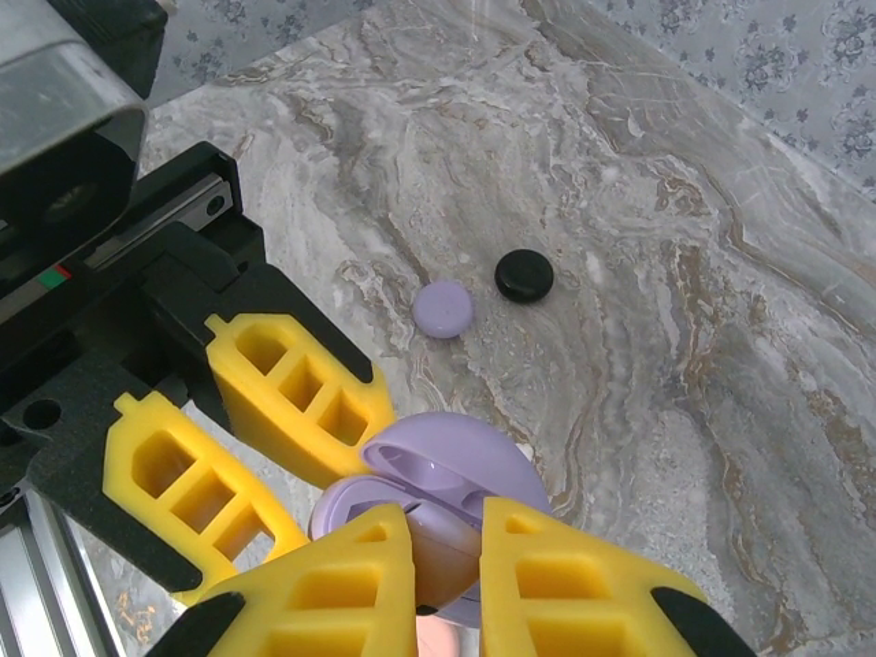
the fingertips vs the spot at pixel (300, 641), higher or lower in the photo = higher
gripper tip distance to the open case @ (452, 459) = 2 centimetres
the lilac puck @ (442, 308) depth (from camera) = 43 centimetres
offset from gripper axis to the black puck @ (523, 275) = 7 centimetres right and 8 centimetres down
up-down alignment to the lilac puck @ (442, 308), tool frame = 10 centimetres down
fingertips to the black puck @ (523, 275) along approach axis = 35 centimetres
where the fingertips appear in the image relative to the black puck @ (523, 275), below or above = below
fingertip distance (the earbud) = 1 centimetre
